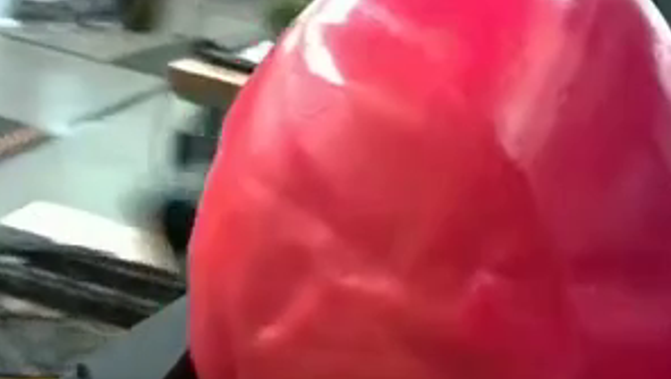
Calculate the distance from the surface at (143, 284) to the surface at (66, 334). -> 3.5 inches
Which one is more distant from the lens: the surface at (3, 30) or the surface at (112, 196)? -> The surface at (3, 30)
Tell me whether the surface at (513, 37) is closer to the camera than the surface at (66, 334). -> Yes
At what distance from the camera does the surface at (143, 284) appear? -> 25.7 inches
